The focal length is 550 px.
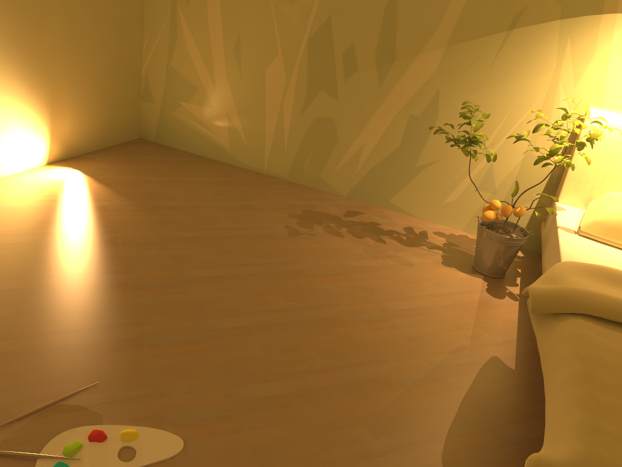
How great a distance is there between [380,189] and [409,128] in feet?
1.42

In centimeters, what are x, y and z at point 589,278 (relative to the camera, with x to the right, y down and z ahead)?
(101, 16, 202)

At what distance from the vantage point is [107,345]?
6.21 feet

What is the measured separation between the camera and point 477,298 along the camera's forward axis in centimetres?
266

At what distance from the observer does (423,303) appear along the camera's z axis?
253cm

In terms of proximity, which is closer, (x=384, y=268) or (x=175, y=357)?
(x=175, y=357)

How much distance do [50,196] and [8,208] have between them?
0.24 meters

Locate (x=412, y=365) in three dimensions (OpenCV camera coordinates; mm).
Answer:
(380, 496, 2078)

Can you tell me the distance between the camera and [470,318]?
2.47 meters

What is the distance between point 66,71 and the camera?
3237mm

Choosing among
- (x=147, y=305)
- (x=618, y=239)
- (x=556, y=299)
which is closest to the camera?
(x=556, y=299)

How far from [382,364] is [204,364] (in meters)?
0.65

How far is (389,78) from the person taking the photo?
3296mm

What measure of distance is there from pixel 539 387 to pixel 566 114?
4.51 ft

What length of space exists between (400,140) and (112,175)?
68.9 inches

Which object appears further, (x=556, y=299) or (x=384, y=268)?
(x=384, y=268)

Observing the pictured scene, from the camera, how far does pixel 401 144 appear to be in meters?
3.40

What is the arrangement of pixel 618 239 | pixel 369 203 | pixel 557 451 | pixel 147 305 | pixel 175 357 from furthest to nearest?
pixel 369 203, pixel 618 239, pixel 147 305, pixel 175 357, pixel 557 451

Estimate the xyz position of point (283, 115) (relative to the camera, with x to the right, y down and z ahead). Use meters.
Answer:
(-0.18, -0.77, 3.61)

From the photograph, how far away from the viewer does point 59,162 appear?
3370 millimetres

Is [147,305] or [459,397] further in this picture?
[147,305]

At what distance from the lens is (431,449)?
5.59 ft

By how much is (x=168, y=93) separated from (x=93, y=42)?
624 mm
